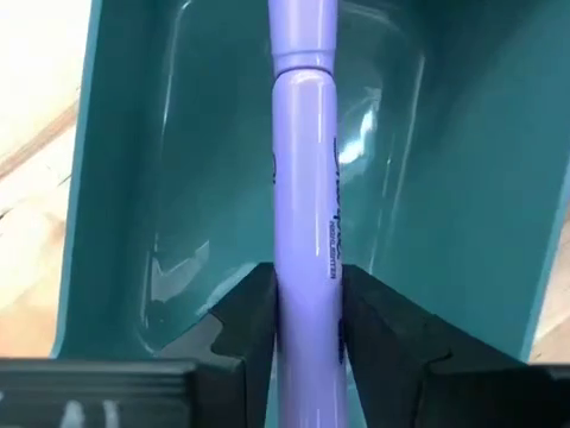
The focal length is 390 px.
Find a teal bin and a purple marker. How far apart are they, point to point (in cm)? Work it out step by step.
Teal bin: pixel (467, 73), depth ~ 14.8 cm
Purple marker: pixel (303, 18), depth ~ 9.1 cm
Difference across the image ~ 6.8 cm
Depth difference = 14.8 - 9.1 = 5.7 cm
Straight-line distance = sqrt(difference across the image**2 + depth difference**2) = sqrt(6.8**2 + 5.7**2) = 8.9 cm
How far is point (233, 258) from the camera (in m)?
0.174
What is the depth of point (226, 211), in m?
0.171
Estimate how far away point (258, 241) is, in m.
0.174
